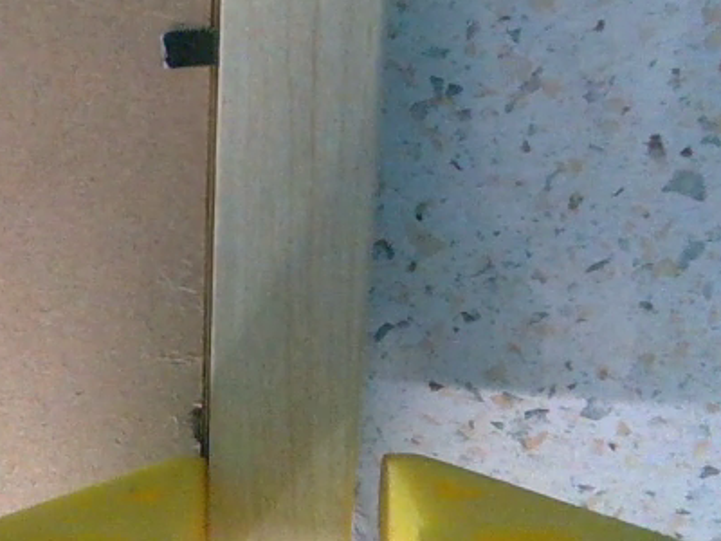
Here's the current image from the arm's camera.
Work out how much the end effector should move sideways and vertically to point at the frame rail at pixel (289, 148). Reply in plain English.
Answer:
Lining up the fingers on the frame rail at pixel (289, 148) means moving them 0.001 m left and 0.043 m up.
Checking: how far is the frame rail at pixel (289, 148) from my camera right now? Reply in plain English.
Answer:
The image puts the frame rail at pixel (289, 148) at a depth of 0.084 m.
